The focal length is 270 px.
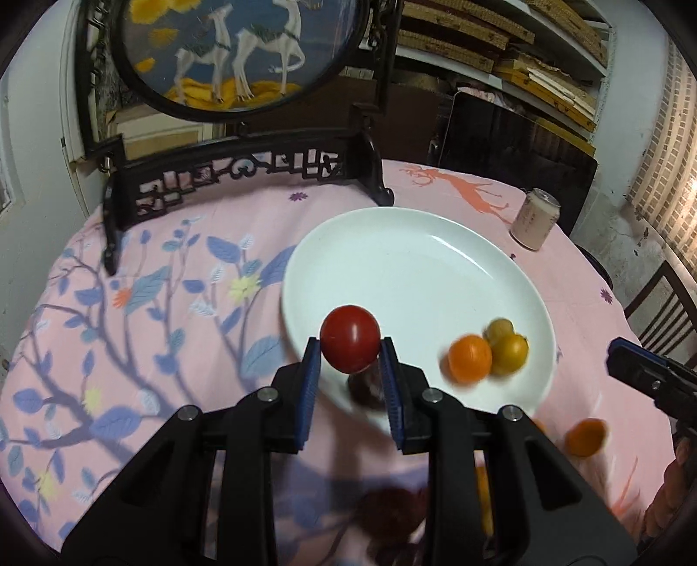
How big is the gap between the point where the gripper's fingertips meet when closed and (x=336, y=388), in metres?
0.036

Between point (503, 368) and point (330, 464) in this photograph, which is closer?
point (330, 464)

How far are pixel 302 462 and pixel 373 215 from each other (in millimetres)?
246

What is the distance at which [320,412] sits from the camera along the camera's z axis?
165mm

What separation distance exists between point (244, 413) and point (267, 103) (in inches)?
12.67

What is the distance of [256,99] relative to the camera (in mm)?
252

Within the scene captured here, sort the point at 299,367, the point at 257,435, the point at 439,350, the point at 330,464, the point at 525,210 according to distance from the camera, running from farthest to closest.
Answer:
the point at 525,210, the point at 439,350, the point at 330,464, the point at 299,367, the point at 257,435

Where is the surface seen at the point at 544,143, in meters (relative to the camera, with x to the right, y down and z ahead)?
(0.910, -0.614, 0.881)

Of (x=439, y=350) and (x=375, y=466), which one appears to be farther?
(x=439, y=350)

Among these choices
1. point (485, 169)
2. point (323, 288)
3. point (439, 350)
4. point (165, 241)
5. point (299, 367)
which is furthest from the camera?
point (485, 169)

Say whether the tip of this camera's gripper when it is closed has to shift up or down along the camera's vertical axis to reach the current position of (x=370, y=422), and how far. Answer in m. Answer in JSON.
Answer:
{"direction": "down", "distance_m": 0.048}

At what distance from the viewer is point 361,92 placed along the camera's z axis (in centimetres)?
85.2

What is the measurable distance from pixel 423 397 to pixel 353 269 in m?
0.187

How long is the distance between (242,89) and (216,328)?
10.20 inches

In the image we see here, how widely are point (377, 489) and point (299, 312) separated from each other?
13.6 centimetres

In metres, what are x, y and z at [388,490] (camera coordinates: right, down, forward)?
(0.026, 0.138, 0.130)

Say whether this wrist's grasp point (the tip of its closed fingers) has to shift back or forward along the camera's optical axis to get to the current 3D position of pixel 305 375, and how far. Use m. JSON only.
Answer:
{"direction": "back", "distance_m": 0.037}

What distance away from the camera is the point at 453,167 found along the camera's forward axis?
3.292 ft

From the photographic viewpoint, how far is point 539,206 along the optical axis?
32.4 centimetres

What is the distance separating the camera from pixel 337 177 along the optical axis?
395mm

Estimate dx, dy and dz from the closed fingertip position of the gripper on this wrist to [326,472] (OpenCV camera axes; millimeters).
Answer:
(-14, 89, 5)

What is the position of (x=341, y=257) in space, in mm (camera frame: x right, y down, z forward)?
(-6, -18, 260)

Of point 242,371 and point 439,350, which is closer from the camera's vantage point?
point 242,371

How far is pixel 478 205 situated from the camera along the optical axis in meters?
0.440

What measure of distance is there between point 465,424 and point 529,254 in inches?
15.49

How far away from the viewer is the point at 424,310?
238mm

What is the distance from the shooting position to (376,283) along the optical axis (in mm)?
253
